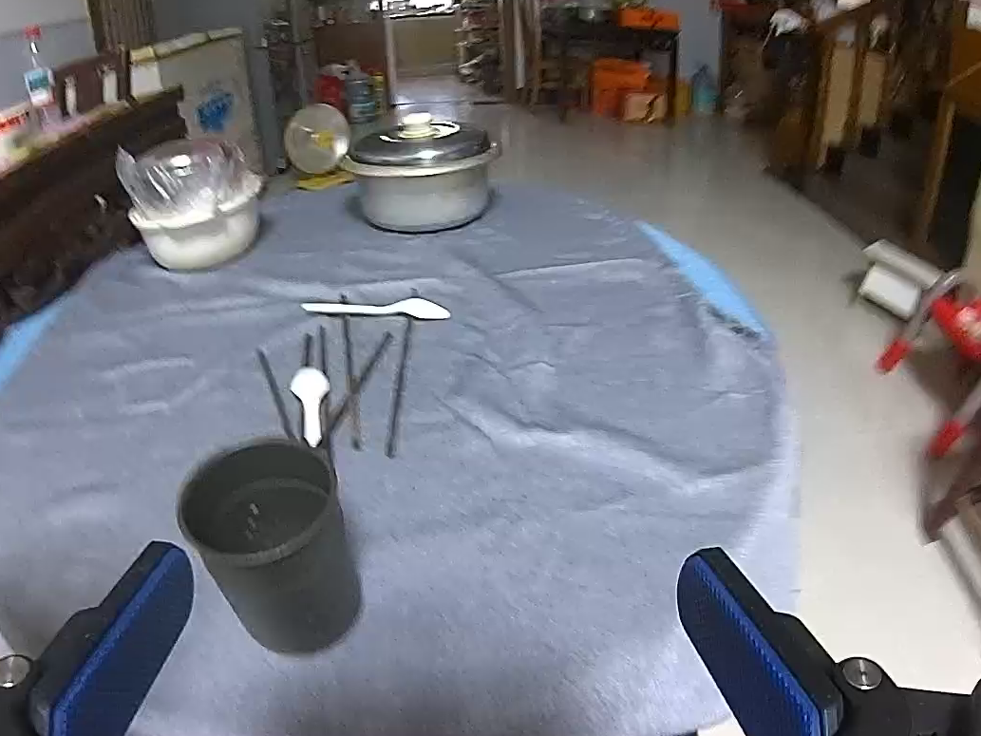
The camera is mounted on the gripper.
Q: Measure the metal pot at (423,171) to the small white spoon at (418,309), straight line. (in inches) Leave out the unit.
A: 7.9
Q: The metal pot at (423,171) — how wide is it in reality? (in inches) Leave out the unit.
A: 7.7
Q: Quick one: the small white spoon at (418,309) or the cup, which is farther out from the camera?
A: small white spoon
Q: For this image, determine the depth of the metal pot at (423,171). (in inches) Leave out the unit.
A: 26.7
